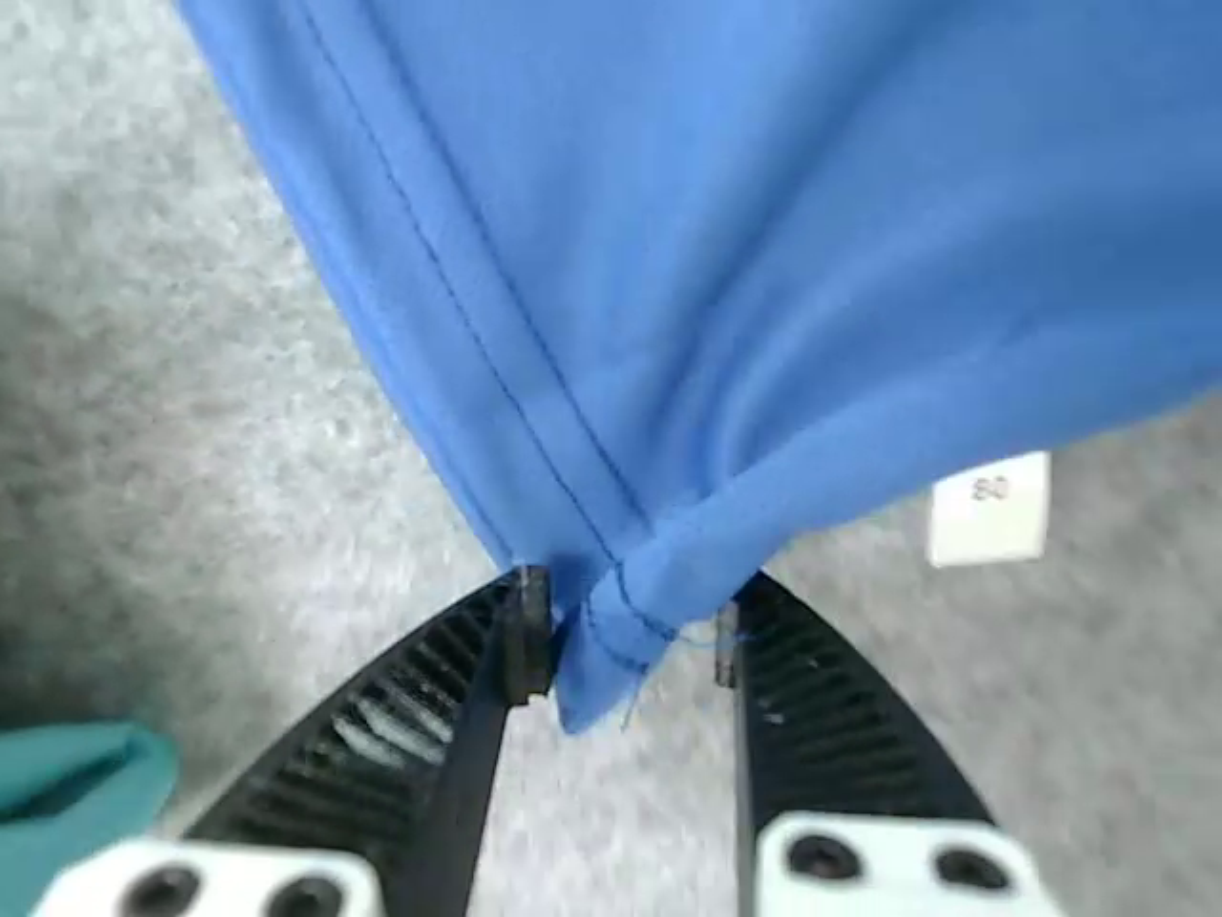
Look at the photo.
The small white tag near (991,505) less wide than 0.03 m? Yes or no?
yes
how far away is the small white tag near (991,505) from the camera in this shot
~13.1 cm
